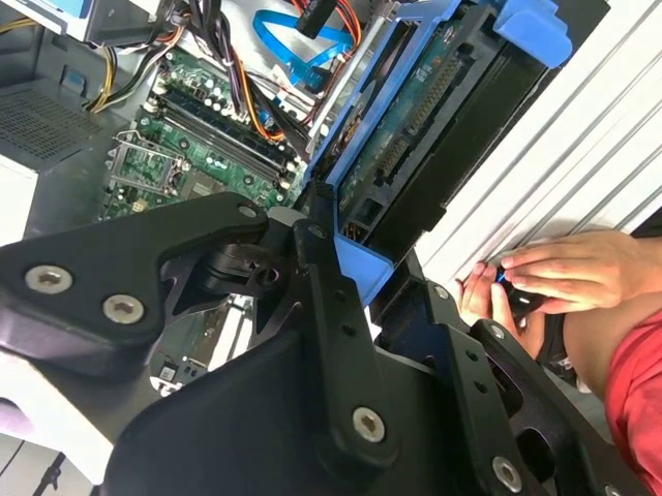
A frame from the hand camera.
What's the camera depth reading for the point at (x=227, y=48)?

around 12.8 inches

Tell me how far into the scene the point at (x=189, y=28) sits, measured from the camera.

around 14.8 inches

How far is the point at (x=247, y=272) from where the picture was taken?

around 4.3 inches

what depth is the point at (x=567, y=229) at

around 18.9 inches

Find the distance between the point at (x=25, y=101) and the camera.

around 14.0 inches

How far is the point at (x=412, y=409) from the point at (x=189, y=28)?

around 15.9 inches

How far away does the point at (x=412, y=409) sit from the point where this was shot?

around 3.1 inches

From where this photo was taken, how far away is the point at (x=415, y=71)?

around 4.7 inches

